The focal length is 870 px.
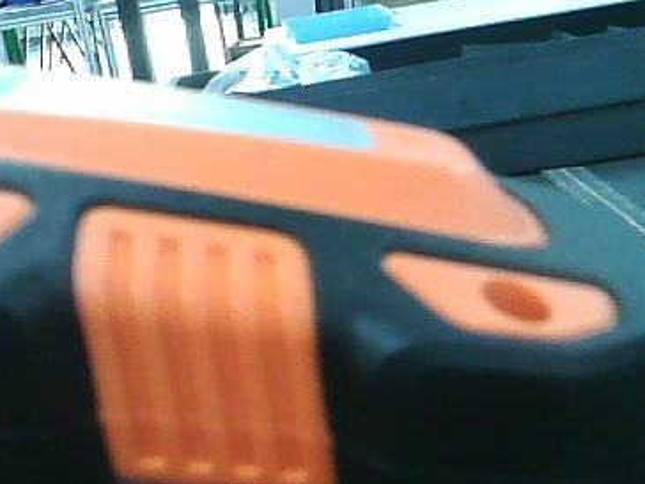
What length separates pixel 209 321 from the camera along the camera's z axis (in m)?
0.07

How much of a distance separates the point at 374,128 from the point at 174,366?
0.116 ft

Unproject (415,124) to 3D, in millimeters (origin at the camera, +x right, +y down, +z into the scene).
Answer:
(68, -86, 656)

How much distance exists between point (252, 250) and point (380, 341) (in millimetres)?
12

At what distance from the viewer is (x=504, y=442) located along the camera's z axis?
7.0cm

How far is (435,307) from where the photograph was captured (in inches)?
2.74

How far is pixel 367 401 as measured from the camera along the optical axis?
67 mm

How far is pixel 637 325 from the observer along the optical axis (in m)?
0.07

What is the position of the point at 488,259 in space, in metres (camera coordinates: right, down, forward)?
(0.013, 0.002, 0.073)

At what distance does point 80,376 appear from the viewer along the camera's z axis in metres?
0.07

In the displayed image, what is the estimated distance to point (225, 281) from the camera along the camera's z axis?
0.222ft

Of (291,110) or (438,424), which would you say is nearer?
(438,424)

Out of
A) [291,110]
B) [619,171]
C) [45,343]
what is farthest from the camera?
[619,171]

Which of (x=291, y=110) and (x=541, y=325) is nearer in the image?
(x=541, y=325)

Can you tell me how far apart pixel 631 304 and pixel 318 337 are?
26 mm

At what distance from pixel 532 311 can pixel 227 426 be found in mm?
29

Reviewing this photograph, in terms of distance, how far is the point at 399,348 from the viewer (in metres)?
0.07

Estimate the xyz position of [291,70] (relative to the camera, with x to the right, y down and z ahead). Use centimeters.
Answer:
(-5.1, -27.9, 143.0)

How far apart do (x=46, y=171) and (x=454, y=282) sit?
34 mm

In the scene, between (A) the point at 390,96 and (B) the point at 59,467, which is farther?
(A) the point at 390,96

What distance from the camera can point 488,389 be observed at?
0.07m

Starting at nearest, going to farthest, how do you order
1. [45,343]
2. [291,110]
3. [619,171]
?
[45,343] → [291,110] → [619,171]

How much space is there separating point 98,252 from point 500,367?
32mm
